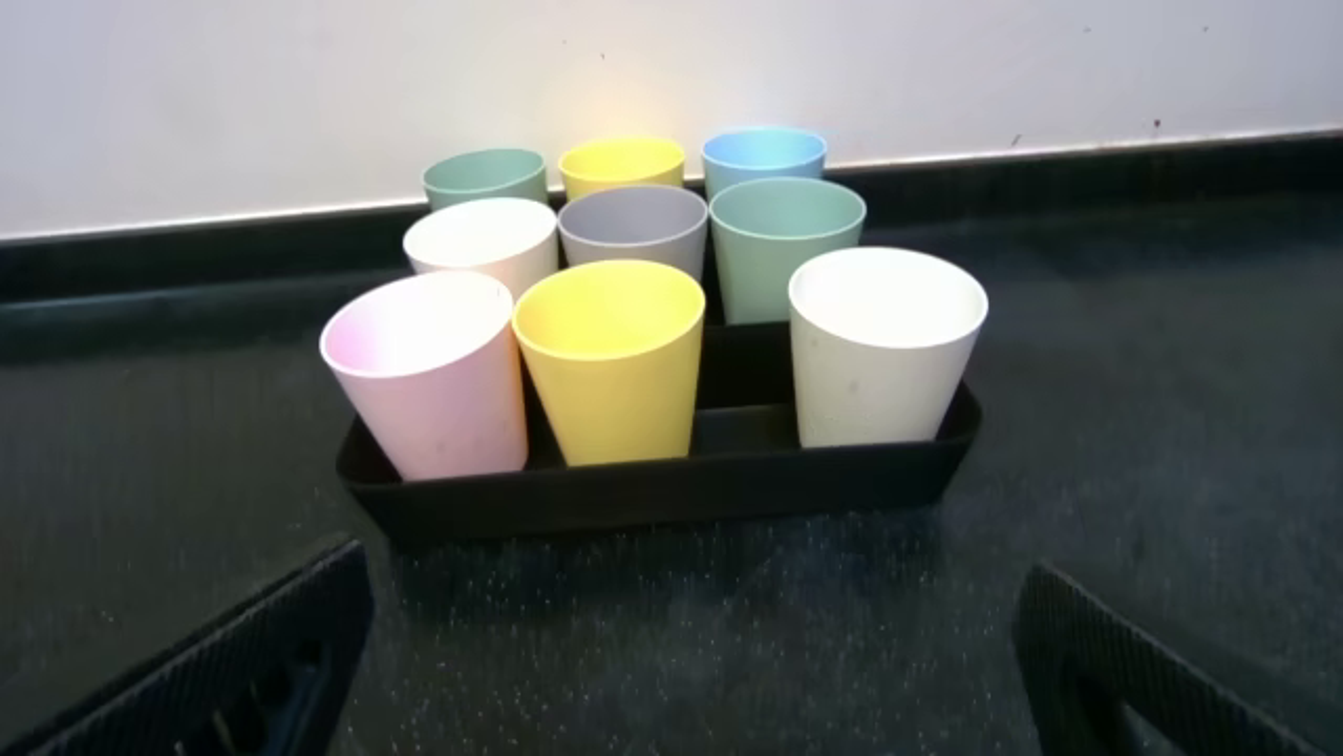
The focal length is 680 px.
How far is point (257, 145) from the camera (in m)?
0.447
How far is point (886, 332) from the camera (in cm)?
29.1
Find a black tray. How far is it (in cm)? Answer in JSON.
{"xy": [748, 475], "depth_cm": 26.9}
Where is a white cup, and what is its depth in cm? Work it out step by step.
Location: (888, 303)
Edge pixels: (886, 249), (894, 442)
Size in the image = sqrt((894 - 886)^2 + (442 - 249)^2) = 193 px
Actual size: about 8.1 cm
Depth = focal length * actual size / size in the image = 680 * 8.1 / 193 = 28.5 cm
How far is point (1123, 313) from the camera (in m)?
0.399
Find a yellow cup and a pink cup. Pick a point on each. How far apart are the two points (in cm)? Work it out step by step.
Yellow cup: at (609, 318), depth: about 30.3 cm
Pink cup: at (416, 339), depth: about 29.8 cm
Difference across the image: about 8.5 cm
Depth difference = 30.3 - 29.8 = 0.5 cm
Distance = sqrt(difference across the image^2 + depth difference^2) = sqrt(8.5^2 + 0.5^2) = 8.5 cm
